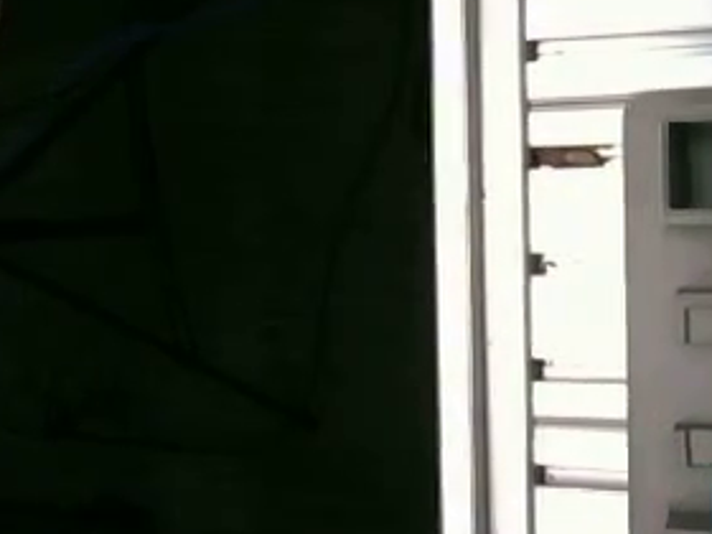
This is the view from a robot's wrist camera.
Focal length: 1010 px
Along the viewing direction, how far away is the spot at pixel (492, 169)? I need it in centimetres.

37.2

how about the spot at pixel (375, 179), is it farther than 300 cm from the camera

No

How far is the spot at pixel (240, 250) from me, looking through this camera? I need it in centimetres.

125.6

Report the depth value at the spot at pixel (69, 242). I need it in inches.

53.3

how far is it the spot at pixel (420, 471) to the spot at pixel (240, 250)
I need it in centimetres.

34.5

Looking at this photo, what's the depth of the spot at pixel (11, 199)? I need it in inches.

54.6

